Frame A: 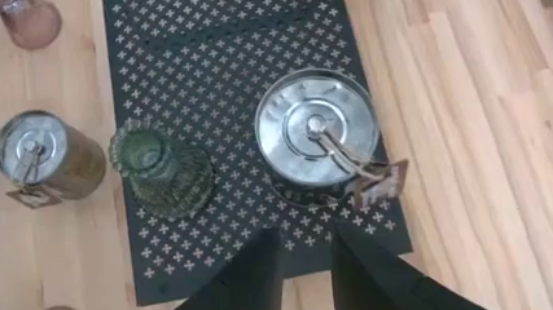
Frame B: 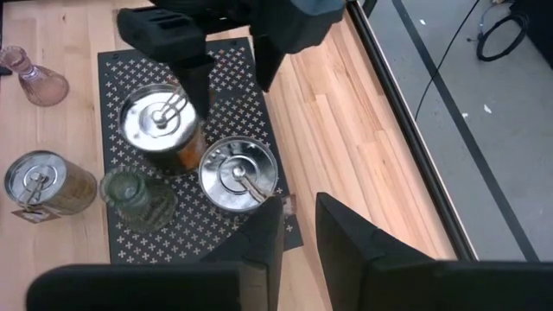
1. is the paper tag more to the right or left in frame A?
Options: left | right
right
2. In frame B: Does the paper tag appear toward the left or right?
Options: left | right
left
